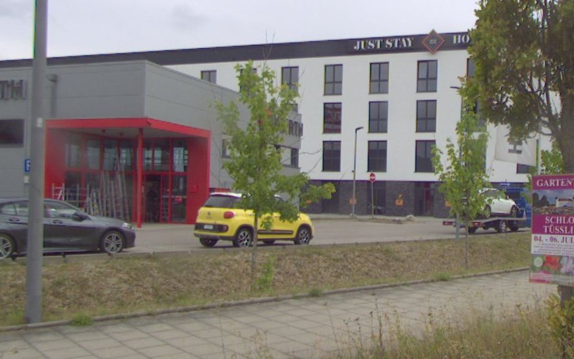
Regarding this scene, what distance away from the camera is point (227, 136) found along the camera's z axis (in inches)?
548

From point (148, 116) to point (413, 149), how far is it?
30.5m

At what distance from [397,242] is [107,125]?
13364 mm

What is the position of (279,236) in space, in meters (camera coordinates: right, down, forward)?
(-0.21, 1.70, 20.36)

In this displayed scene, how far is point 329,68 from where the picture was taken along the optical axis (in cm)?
5653

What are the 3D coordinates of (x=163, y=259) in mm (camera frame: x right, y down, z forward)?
(-3083, 1951, 16756)

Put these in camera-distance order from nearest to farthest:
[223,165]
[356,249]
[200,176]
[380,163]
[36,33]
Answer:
[36,33]
[223,165]
[356,249]
[200,176]
[380,163]

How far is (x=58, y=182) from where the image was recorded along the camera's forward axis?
97.2 feet

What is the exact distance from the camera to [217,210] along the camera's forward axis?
19233 millimetres

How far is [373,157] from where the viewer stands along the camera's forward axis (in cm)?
5453

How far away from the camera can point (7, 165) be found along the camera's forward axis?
30687 millimetres

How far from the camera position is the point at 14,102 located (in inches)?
1206

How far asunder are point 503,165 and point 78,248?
4006cm

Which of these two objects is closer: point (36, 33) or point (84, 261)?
point (36, 33)

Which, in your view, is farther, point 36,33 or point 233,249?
point 233,249

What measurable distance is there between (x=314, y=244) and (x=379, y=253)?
2.19 meters

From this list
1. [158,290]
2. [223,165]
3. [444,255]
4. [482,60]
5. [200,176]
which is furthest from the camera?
[200,176]

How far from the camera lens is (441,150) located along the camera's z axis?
19.2 meters

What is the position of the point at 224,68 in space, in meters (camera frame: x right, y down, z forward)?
(-5.57, -9.70, 60.51)

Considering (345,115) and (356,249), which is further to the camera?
(345,115)

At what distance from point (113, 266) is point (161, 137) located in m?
17.2

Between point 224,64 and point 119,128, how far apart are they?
32.1 metres

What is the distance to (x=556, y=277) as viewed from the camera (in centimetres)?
505
